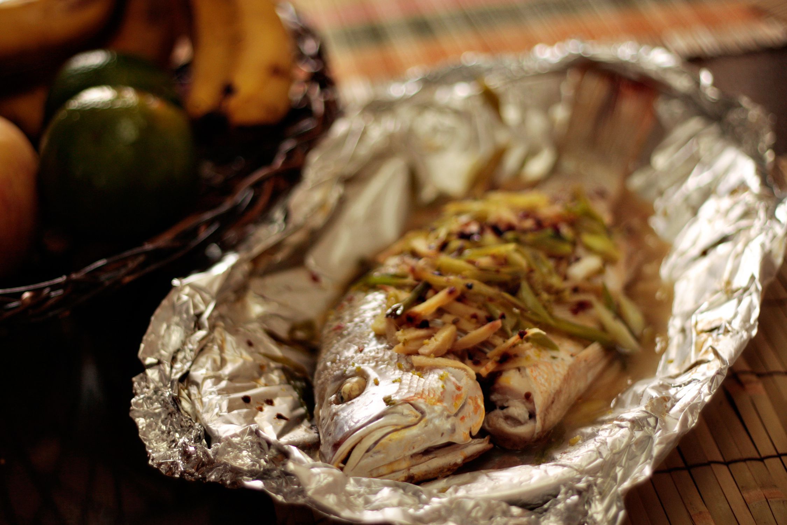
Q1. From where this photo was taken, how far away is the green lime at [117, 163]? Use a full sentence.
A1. The range from the camera to the green lime at [117, 163] is 0.371 m.

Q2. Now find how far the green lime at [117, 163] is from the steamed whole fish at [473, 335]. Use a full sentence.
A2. The estimated distance from the green lime at [117, 163] to the steamed whole fish at [473, 335] is 0.190 m.

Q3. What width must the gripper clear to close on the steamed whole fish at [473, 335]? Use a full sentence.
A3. Side to side, the width of the steamed whole fish at [473, 335] is about 0.106 m.

